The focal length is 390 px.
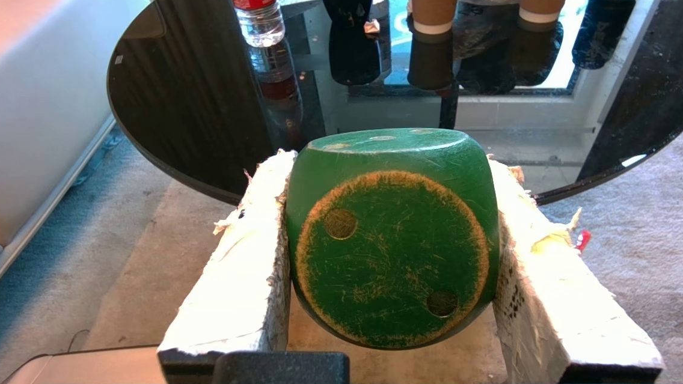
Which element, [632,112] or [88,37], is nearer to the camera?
[632,112]

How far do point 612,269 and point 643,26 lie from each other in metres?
0.470

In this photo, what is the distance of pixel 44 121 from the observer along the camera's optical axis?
0.830 metres

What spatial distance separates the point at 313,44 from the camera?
609 millimetres

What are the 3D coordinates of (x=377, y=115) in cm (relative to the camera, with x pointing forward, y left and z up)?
(48.1, -4.5, 9.5)

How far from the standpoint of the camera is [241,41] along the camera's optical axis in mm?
643

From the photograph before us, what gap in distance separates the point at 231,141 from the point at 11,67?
0.612m

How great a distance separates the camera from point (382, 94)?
510 millimetres

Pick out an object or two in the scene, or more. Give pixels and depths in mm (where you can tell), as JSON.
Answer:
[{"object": "round black table", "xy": [178, 93], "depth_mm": 560}, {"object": "green die", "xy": [391, 237]}]

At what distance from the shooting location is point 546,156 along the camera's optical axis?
40.4 cm

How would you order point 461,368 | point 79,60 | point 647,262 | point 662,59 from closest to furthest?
point 662,59 → point 461,368 → point 647,262 → point 79,60

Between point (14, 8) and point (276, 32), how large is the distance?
0.664m

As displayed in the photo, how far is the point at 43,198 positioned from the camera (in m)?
0.839

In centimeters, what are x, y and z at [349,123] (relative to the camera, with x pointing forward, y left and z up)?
(47.5, -1.0, 8.4)

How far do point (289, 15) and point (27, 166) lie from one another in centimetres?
61.3

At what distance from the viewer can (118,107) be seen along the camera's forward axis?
1.812ft

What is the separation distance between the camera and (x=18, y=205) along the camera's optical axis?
2.562 feet

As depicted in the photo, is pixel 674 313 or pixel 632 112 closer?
pixel 632 112
